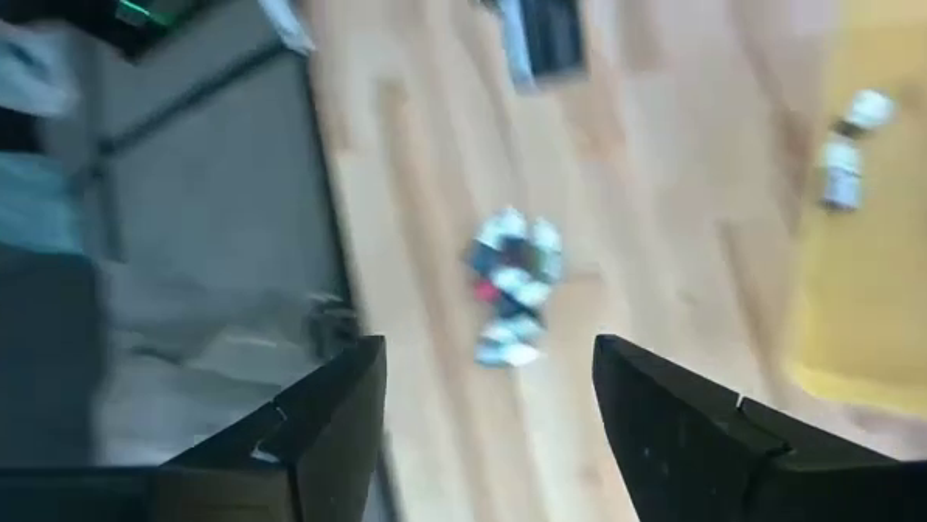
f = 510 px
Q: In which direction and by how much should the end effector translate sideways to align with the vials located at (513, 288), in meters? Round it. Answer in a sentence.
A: To line the gripper up with the vials located at (513, 288), it needs to move 0.04m right.
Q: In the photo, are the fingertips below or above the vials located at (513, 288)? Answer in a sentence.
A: In the photo, the fingertips are below the vials located at (513, 288).
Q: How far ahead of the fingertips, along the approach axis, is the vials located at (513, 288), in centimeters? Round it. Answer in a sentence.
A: Counting only the direction the gripper points, the vials located at (513, 288) is ahead of the jaw tips by 29cm.
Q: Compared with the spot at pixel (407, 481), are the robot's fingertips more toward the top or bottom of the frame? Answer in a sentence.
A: The robot's fingertips are nearer the top of the frame than the spot at pixel (407, 481).
